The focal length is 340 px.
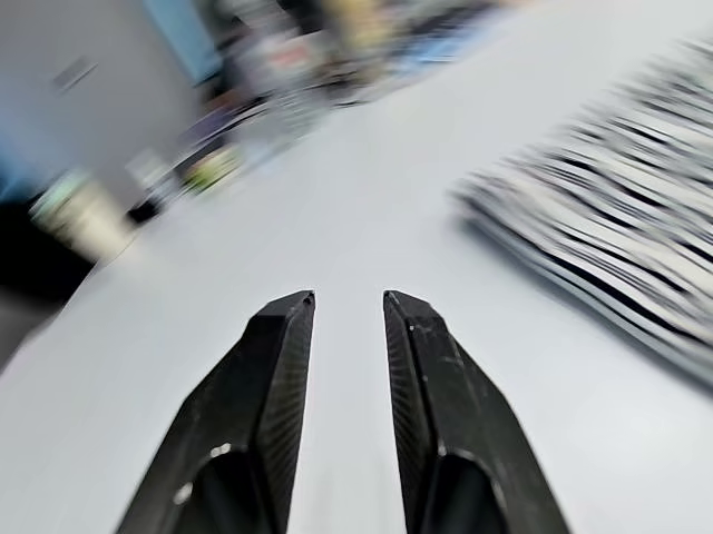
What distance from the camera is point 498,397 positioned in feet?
0.20

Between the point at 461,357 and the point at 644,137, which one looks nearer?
the point at 461,357

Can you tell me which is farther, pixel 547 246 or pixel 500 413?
pixel 547 246

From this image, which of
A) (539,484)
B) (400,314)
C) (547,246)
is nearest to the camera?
(539,484)

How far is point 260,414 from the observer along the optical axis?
0.188ft

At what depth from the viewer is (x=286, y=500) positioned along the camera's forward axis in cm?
6.6

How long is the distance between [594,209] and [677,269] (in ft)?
0.18

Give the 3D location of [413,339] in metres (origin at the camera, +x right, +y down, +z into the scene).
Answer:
(0.011, 0.011, 0.068)

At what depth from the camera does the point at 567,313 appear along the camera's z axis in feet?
0.52

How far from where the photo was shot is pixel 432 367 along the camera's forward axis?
0.06m

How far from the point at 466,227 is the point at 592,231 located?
0.07 meters

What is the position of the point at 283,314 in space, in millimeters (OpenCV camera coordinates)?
(-18, 7, 77)

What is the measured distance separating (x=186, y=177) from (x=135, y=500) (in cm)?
80.0

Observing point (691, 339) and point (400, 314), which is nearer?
point (400, 314)

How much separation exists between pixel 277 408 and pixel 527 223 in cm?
18.4

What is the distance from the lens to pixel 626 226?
166 millimetres

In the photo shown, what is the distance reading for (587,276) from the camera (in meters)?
0.16

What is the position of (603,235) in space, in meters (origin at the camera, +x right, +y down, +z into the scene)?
(0.120, -0.024, 0.168)

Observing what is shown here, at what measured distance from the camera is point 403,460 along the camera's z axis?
6.4 centimetres

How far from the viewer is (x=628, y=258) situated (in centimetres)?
15.4

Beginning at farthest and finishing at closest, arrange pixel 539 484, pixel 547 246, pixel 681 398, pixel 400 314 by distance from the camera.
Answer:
pixel 547 246, pixel 681 398, pixel 400 314, pixel 539 484

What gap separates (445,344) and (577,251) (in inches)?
5.47

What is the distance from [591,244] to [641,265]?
0.079 ft
